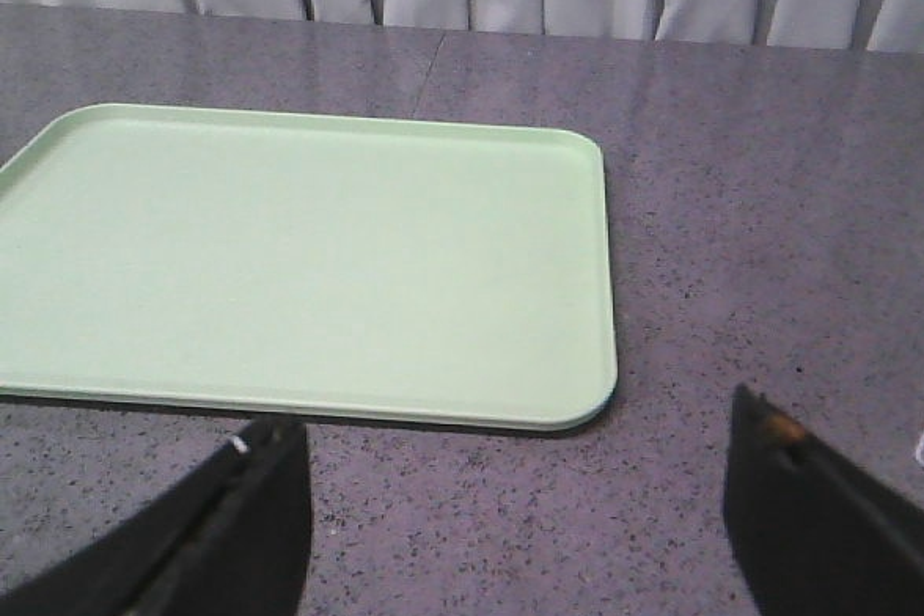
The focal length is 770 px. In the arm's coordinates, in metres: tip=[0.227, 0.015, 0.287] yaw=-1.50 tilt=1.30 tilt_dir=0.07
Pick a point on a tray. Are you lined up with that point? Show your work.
Tray: pixel (382, 269)
Where the gripper would land if lowered straight down: below the picture
Gap right in the picture: about -0.071 m
Gap up in the picture: about 0.263 m
Picture right, in the arm's axes = (cos(yaw), sin(yaw)) = (cos(-1.50), sin(-1.50)) = (0.071, -0.997)
Picture up, in the arm's axes = (-sin(yaw), cos(yaw)) = (0.997, 0.071)
Move = gap right * picture right + gap up * picture up = -0.071 * (0.071, -0.997) + 0.263 * (0.997, 0.071) = (0.257, 0.089) m
Goal = tip + move = (0.227, 0.015) + (0.257, 0.089) = (0.484, 0.104) m
Length of the move = sqrt(0.257^2 + 0.089^2) = 0.272 m
Lined up (within 0.02 m)? 0.272 >= 0.02, so no
